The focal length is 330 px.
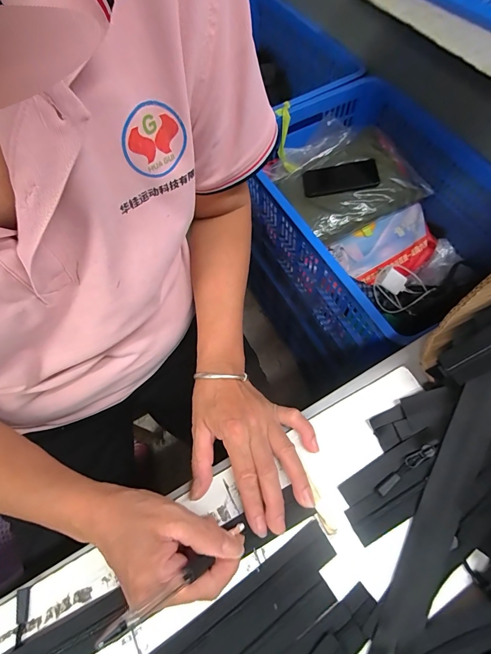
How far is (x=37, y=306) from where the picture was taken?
24.1 cm

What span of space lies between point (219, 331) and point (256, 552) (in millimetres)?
211

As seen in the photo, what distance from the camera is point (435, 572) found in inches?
10.78

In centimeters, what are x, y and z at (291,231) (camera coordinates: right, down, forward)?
(9.8, -20.4, 70.4)

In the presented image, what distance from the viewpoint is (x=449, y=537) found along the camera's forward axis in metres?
0.278

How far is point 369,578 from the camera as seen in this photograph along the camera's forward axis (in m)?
0.277

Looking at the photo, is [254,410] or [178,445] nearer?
[254,410]

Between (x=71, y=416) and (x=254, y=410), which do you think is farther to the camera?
(x=71, y=416)

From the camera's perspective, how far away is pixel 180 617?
0.910ft

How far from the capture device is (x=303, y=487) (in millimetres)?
297

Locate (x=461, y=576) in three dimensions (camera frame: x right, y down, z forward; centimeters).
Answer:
(18.1, 20.9, 27.6)

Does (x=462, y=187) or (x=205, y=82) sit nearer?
(x=205, y=82)

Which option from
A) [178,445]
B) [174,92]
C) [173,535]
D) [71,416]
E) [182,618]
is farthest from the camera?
[178,445]

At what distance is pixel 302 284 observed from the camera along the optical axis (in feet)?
2.629

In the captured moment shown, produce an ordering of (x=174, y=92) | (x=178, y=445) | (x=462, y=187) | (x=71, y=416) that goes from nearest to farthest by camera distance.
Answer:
(x=174, y=92), (x=71, y=416), (x=462, y=187), (x=178, y=445)

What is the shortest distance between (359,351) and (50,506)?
1.884 ft

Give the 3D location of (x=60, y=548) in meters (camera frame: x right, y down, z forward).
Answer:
(-0.230, 0.275, 0.410)

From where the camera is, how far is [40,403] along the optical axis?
0.355m

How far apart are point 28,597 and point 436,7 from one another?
1058 millimetres

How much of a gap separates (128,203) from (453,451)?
33.9cm

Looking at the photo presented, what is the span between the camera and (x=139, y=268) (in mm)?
274

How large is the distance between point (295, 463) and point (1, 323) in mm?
263

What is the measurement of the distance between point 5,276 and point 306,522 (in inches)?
12.12
